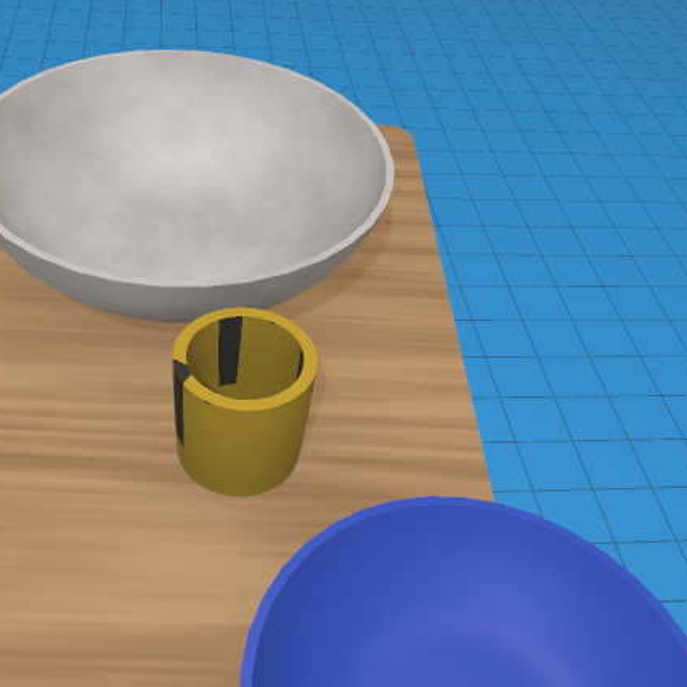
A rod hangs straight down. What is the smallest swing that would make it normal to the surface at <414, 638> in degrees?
1°
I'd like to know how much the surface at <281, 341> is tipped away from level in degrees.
89°
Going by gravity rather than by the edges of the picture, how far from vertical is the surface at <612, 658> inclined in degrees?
47°
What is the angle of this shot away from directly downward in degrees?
47°
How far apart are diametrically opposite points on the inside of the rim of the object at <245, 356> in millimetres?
37 mm
